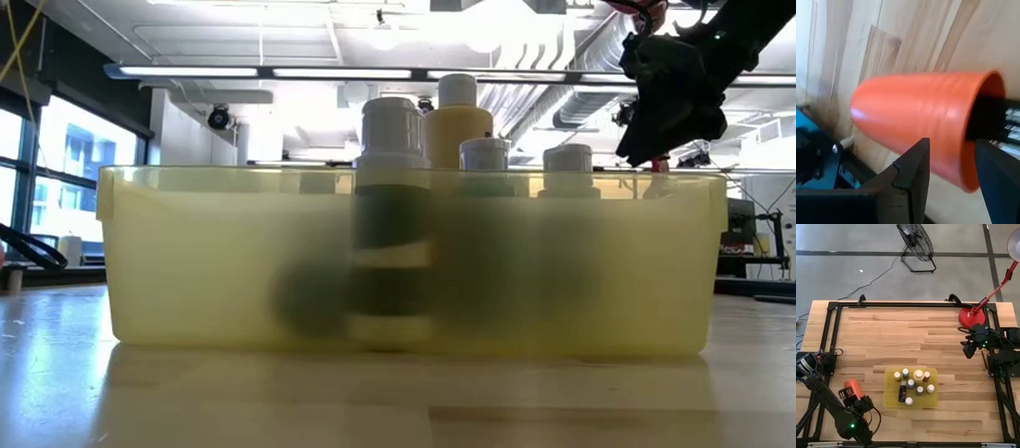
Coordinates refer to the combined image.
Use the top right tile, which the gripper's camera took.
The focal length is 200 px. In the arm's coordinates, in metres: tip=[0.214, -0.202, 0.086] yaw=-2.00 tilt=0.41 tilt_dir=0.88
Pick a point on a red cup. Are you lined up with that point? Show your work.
Red cup: pixel (918, 112)
Where the gripper would land: (951, 148)
Gap right in the picture ≈ -0.025 m
Gap up in the picture ≈ 0.015 m
Picture right, in the arm's axes = (cos(yaw), sin(yaw)) = (cos(-2.00), sin(-2.00)) = (-0.416, -0.909)
Picture up, in the arm's axes = (-sin(yaw), cos(yaw)) = (0.909, -0.416)
Move = gap right × picture right + gap up × picture up = -0.025 × (-0.416, -0.909) + 0.015 × (0.909, -0.416) = (0.024, 0.016) m
Goal = tip + move = (0.214, -0.202) + (0.024, 0.016) = (0.238, -0.186) m
Length of the move = √(0.024² + 0.016²) = 0.029 m
Lined up (within 0.02 m)? 0.029 ≥ 0.02, so no
